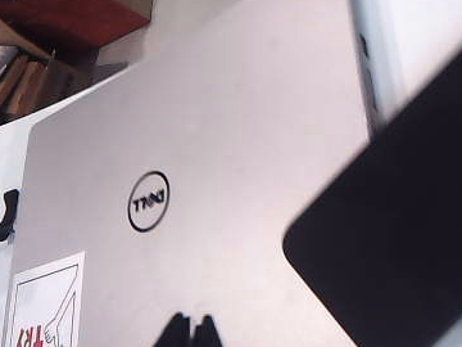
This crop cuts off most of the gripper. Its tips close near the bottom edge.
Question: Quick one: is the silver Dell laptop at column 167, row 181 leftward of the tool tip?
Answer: yes

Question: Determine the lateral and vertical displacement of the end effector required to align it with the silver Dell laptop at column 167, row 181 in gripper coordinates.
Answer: 4.9 cm left / 15.0 cm down

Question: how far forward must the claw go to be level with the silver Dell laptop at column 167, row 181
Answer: 23.1 cm

